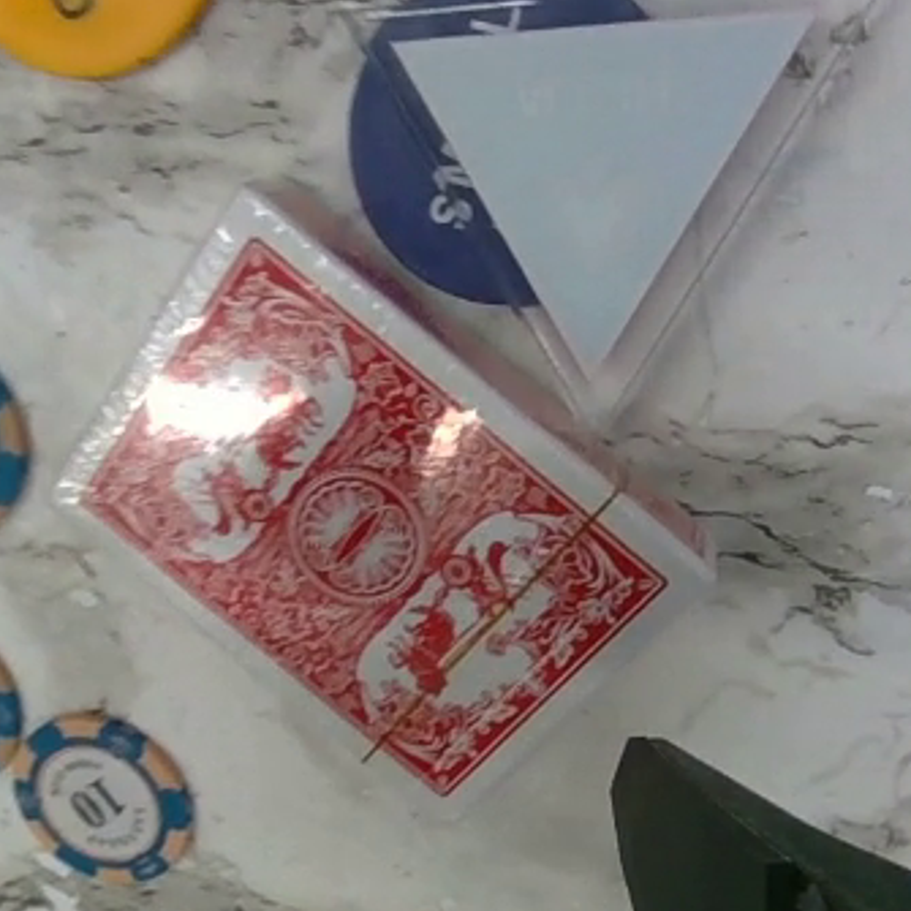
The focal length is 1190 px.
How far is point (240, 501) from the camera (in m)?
0.193
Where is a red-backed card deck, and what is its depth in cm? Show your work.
Location: (349, 488)
Endpoints: (159, 323), (581, 692)
Span in the image = sqrt((581 - 159)^2 + (692 - 323)^2) = 561 px
Physical span: about 9.0 cm
Depth = focal length * physical span / span in the image = 1190 * 9.0 / 561 = 19.1 cm
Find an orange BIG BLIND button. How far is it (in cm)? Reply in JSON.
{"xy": [77, 36], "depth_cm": 18.3}
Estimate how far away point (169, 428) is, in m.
0.191
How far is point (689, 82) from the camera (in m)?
0.155
